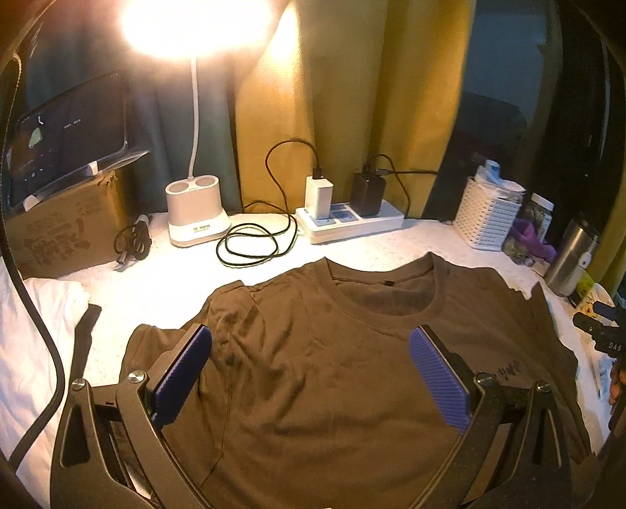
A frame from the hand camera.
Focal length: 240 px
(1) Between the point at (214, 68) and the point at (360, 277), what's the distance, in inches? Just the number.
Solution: 13.8
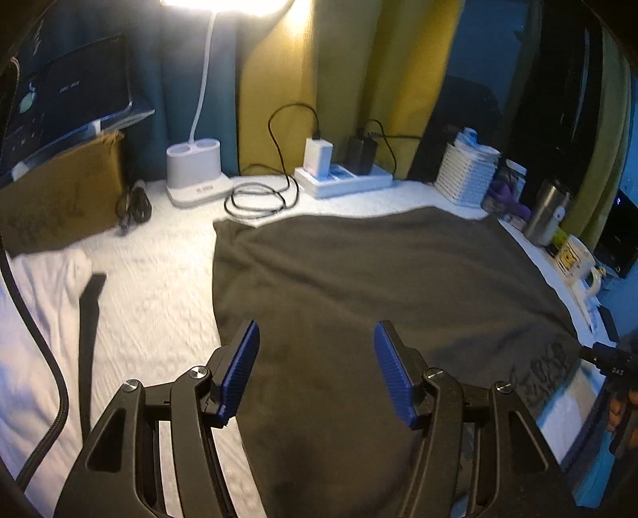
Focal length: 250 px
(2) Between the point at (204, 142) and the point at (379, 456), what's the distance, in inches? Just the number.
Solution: 17.9
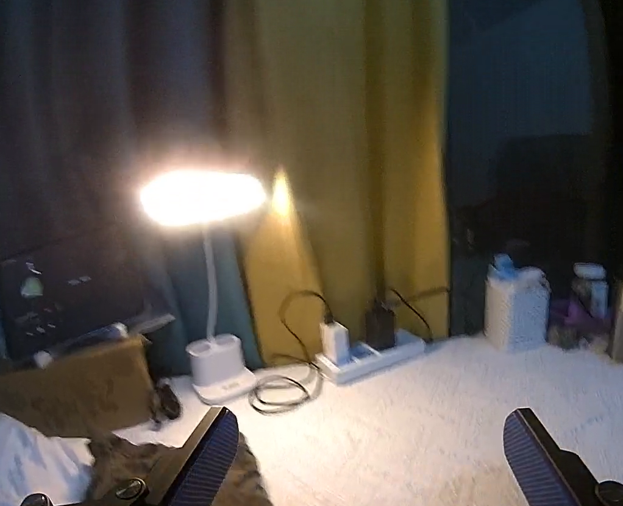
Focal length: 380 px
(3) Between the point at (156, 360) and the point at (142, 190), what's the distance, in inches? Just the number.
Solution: 11.5
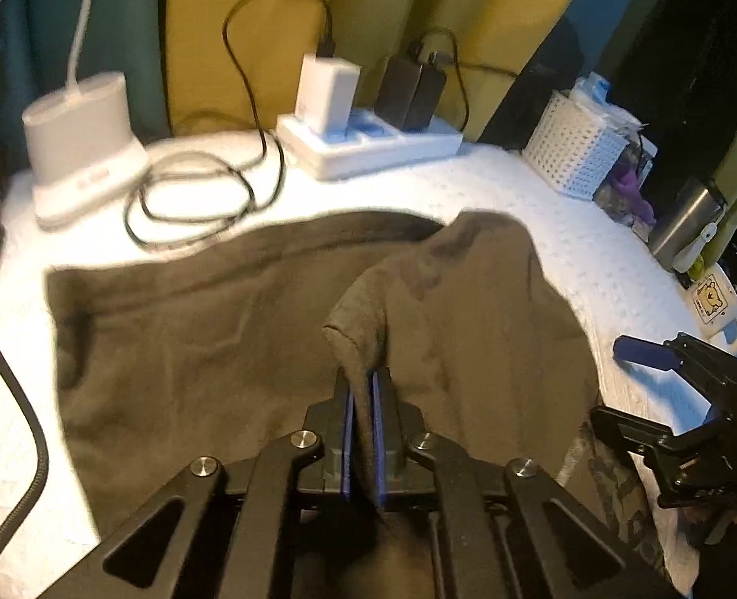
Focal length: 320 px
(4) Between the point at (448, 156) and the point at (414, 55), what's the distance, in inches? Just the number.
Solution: 4.7
